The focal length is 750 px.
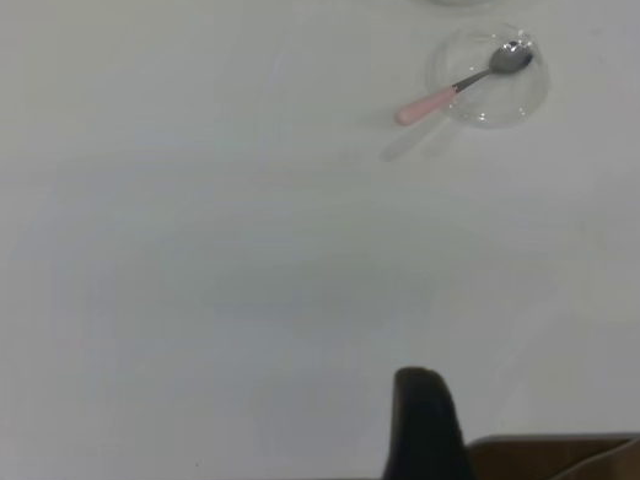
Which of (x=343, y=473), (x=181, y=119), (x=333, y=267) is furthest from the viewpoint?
(x=181, y=119)

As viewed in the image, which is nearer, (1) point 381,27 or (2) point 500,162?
(2) point 500,162

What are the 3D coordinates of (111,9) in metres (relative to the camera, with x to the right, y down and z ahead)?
(-0.167, -0.185, 0.604)

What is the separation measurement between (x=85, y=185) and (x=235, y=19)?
0.183m

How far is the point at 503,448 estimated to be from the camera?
122.5 cm

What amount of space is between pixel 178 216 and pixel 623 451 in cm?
97.9

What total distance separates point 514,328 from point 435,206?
100mm

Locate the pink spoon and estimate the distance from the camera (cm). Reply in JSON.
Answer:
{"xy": [451, 92], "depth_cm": 56.9}

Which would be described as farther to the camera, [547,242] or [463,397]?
[547,242]

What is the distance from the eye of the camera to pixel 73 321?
1.608ft

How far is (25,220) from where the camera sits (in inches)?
20.53

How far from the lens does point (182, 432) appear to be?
0.460 meters

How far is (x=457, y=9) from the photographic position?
0.607 meters

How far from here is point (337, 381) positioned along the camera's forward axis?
0.475 metres

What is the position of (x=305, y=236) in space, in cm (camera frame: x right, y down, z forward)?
(-1.0, -0.3, 51.9)

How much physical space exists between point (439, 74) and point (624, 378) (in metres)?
0.256

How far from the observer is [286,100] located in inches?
22.36

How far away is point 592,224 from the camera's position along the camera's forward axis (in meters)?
0.524
